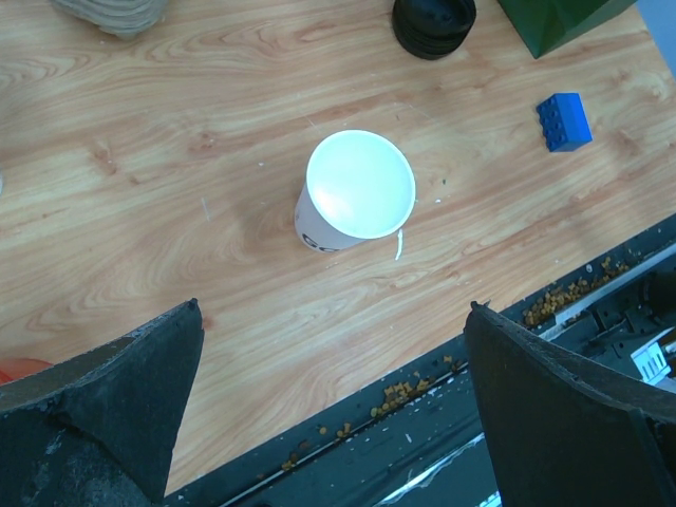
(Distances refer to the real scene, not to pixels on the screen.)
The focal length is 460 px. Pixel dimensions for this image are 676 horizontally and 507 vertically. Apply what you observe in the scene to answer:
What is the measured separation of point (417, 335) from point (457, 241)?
115mm

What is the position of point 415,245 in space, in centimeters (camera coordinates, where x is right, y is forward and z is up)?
(8.1, 48.0, 0.8)

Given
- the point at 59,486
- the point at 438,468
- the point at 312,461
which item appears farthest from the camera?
the point at 438,468

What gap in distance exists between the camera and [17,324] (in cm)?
35.5

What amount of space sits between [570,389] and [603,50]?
72.5cm

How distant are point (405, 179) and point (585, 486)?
30.3cm

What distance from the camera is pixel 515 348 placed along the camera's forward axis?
10.8 cm

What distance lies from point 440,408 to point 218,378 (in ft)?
0.71

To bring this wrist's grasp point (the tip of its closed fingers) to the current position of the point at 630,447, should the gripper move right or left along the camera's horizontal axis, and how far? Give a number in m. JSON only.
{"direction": "right", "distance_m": 0.045}

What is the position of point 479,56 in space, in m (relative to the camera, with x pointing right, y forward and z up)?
(0.176, 0.568, 0.246)

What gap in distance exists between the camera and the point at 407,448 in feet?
1.41

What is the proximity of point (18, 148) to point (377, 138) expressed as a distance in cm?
30.2

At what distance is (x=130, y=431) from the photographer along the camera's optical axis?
9.5 cm

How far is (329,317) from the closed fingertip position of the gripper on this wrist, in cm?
28.8

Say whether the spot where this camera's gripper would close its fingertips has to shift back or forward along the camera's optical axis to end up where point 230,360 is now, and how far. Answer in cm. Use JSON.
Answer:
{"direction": "forward", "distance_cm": 24.9}

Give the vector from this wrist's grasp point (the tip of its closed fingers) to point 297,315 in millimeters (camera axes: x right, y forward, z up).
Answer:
(-36, 276, -39)

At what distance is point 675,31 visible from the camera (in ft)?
2.30

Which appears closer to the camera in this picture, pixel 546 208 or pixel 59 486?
pixel 59 486

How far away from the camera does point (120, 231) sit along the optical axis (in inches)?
15.48

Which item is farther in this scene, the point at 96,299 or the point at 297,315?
the point at 297,315

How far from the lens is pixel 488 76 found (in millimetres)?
565

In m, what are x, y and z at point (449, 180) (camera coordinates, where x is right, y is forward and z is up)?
(0.125, 0.512, 0.082)

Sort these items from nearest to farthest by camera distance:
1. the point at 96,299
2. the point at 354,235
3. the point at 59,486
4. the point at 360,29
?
1. the point at 59,486
2. the point at 354,235
3. the point at 96,299
4. the point at 360,29

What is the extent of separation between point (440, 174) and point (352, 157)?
185 mm

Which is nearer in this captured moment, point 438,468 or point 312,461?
point 312,461

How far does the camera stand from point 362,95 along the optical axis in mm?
501

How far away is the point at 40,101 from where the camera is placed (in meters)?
0.40
